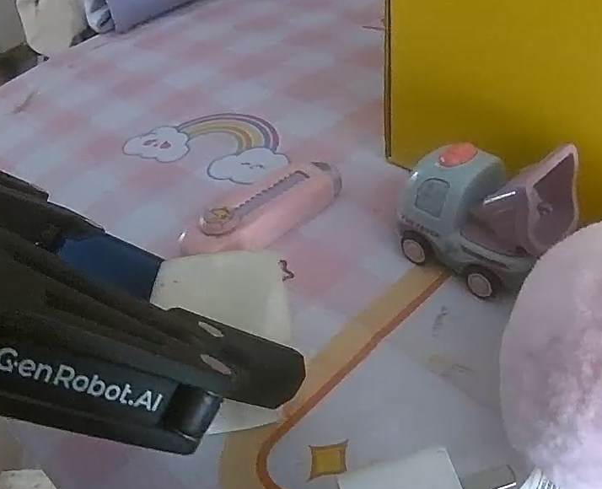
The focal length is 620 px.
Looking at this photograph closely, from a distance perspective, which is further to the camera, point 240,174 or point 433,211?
point 240,174

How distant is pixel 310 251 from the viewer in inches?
9.87

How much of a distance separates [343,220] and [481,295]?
0.07m

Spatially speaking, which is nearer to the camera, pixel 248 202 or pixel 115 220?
pixel 248 202

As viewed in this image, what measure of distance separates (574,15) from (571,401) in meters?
0.13

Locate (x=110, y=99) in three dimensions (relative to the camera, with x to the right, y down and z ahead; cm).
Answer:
(-12.0, -9.3, 37.8)

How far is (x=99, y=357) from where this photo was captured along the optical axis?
0.10 m

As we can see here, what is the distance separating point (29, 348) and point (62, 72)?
38.8cm

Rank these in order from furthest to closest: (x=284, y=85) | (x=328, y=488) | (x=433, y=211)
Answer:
(x=284, y=85) > (x=433, y=211) > (x=328, y=488)

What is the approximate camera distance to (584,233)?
0.505 feet

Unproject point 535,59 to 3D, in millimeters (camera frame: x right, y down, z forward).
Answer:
(79, -68, 205)

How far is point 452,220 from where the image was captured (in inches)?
8.62

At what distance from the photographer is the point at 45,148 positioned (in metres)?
0.35

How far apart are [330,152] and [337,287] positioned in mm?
91

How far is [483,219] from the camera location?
0.22 metres

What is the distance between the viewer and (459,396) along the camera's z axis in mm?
193

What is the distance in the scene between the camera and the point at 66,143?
34.5 centimetres

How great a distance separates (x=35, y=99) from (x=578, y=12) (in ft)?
1.14

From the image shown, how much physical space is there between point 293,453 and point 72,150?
0.23 meters

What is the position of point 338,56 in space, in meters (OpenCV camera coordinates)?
(0.020, -0.119, 0.384)

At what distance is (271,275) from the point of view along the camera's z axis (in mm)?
201

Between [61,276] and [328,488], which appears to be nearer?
[61,276]

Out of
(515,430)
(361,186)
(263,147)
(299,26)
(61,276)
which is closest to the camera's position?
(61,276)
